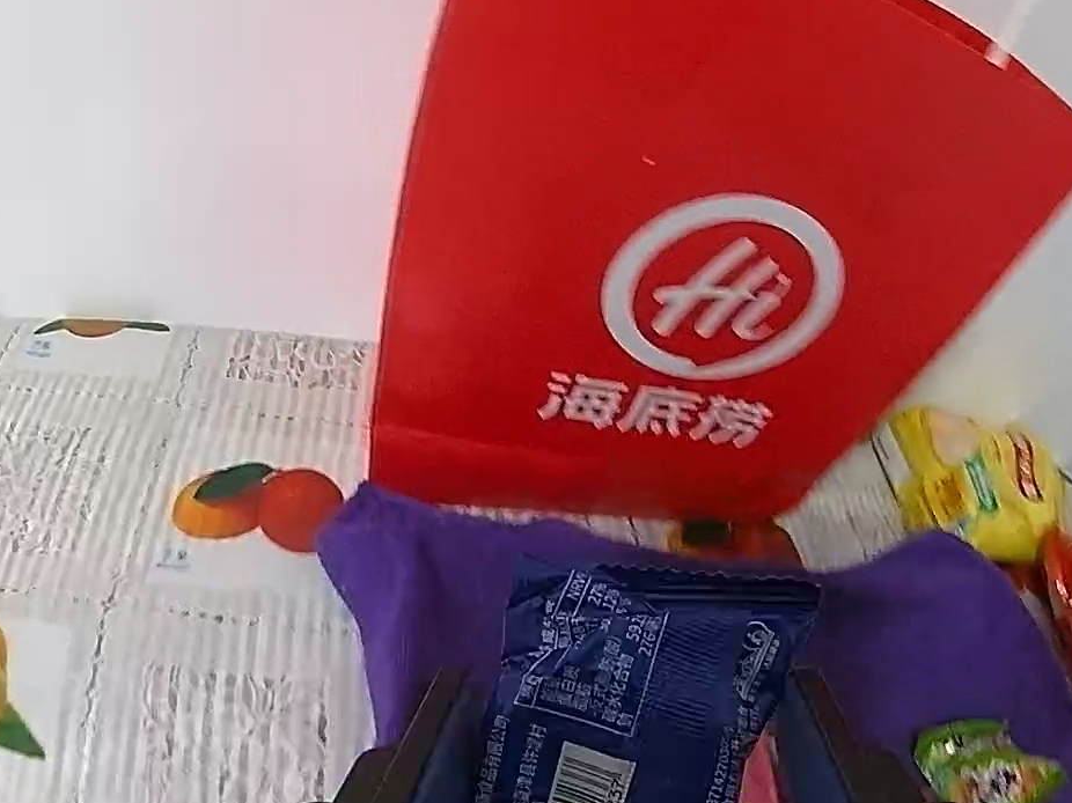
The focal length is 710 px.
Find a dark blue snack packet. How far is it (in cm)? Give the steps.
Pixel: (637, 690)
Opposite edges: (491, 698), (747, 757)
Size in pixels = sqrt((747 - 491)^2 + (757 - 698)^2) = 263 px
Actual size: about 4.3 cm
Distance = focal length * actual size / size in pixels = 710 * 4.3 / 263 = 11.6 cm
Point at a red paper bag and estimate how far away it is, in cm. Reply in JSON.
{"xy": [713, 183], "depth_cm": 20.1}
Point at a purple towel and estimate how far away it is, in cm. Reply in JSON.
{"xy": [919, 638], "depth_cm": 36.2}
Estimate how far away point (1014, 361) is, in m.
0.477
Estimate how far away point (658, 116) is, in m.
0.179
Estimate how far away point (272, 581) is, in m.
0.279
